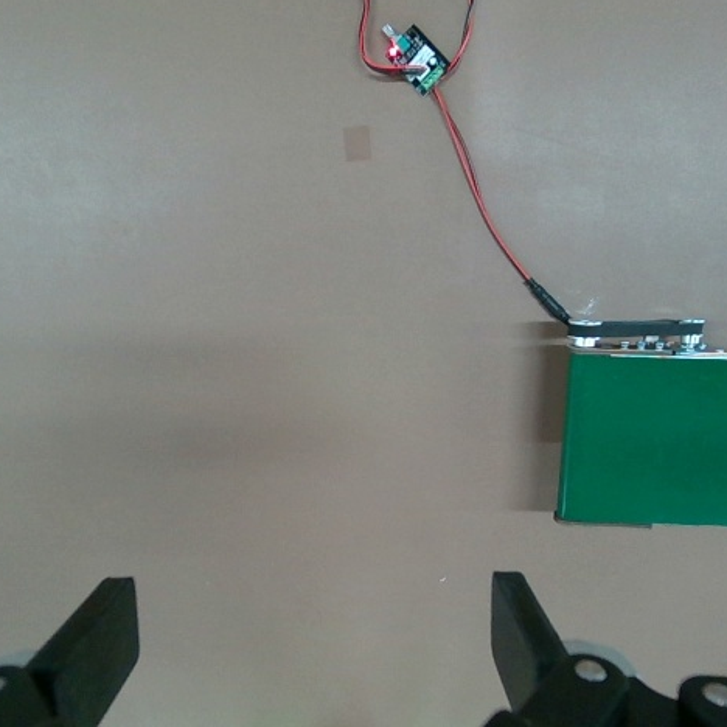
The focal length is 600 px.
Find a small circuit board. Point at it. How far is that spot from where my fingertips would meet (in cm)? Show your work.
Where the fingertips would meet: at (318, 588), depth: about 16.4 cm
Small circuit board: at (410, 50), depth: about 51.7 cm
Ahead = object depth - fingertip depth = 51.7 - 16.4 = 35.3 cm
Right of the fingertips: about 5.8 cm
Down from the fingertips: about -33.1 cm
Straight-line distance = sqrt(ahead^2 + right^2 + down^2) = sqrt(35.3^2 + 5.8^2 + (-33.1)^2) = 48.7 cm
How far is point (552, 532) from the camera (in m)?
0.602
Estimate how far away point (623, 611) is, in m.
0.612
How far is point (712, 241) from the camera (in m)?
0.537
